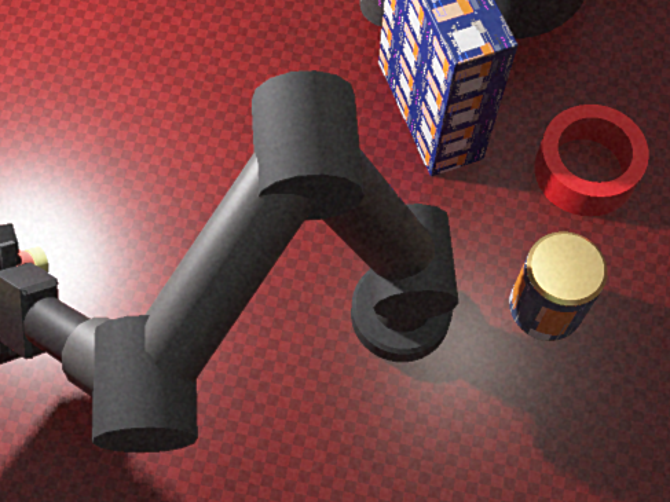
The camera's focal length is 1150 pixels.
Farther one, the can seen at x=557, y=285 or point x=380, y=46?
point x=380, y=46
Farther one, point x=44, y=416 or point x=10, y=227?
point x=44, y=416
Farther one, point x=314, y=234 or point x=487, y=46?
point x=314, y=234
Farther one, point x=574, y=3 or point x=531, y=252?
point x=574, y=3
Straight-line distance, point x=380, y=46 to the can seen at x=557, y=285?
353 mm
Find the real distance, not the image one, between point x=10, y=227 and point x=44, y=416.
247 mm
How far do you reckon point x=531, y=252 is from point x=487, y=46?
198 mm
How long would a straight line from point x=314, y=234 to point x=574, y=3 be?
393 mm
